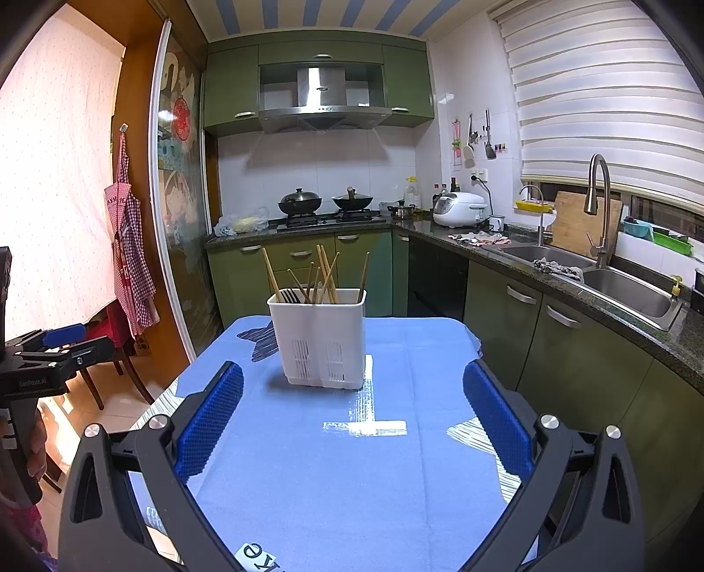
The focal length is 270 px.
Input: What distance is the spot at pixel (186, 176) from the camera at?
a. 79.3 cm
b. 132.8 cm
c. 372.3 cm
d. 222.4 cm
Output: b
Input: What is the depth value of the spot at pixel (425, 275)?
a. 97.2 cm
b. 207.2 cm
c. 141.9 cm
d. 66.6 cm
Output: c
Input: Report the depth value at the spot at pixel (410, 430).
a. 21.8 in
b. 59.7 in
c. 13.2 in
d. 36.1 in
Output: c
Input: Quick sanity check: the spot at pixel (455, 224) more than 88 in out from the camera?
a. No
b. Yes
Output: a
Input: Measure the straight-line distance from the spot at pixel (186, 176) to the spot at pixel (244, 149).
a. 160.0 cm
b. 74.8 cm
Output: b
